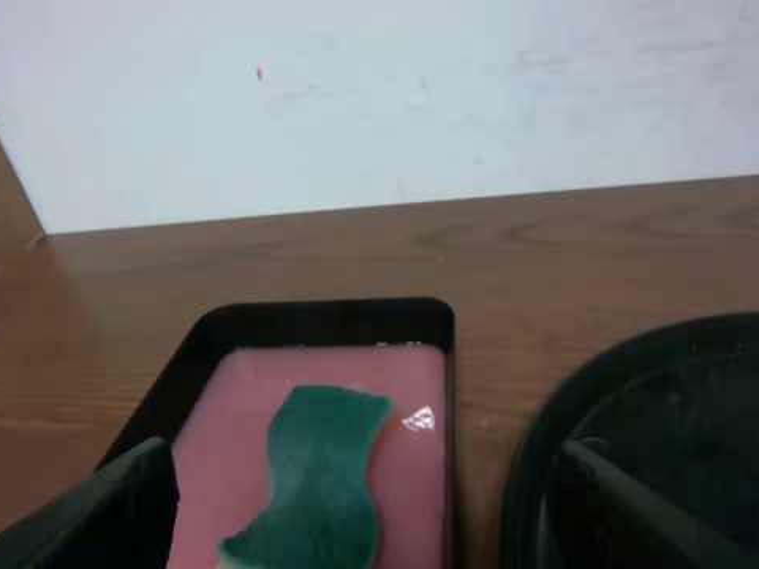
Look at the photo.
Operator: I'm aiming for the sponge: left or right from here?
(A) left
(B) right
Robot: (A) left
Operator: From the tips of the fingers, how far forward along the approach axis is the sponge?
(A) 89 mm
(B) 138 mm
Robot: (A) 89 mm
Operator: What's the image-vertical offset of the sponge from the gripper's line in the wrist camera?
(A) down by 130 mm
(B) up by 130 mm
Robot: (A) down by 130 mm
